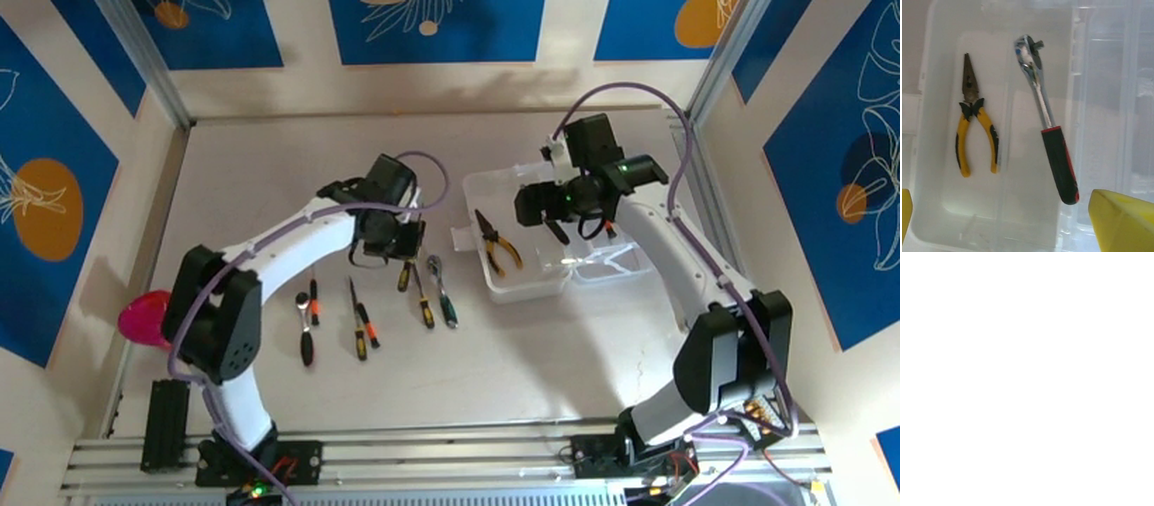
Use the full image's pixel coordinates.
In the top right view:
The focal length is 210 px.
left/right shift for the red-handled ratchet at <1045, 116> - right by 4 cm
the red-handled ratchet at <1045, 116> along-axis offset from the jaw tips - 9 cm
